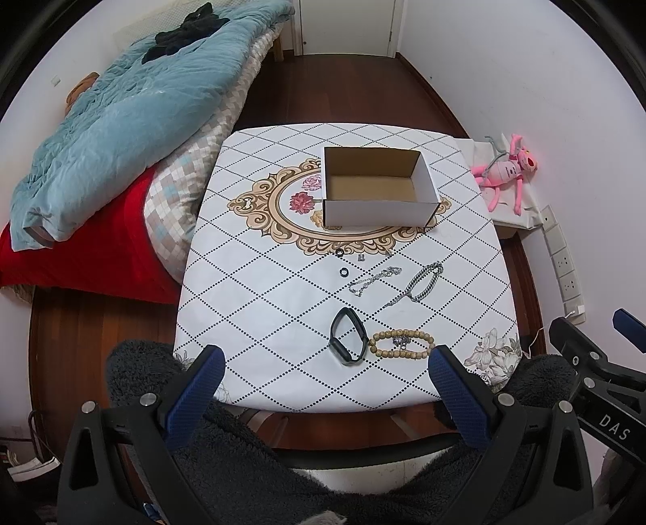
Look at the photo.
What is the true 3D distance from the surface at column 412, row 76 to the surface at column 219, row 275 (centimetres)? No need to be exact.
206cm
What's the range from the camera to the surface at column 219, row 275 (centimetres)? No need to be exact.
36cm
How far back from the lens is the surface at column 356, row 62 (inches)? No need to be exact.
58in
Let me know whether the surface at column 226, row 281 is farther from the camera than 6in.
yes
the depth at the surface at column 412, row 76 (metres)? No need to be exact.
1.40m
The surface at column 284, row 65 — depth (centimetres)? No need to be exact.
145cm
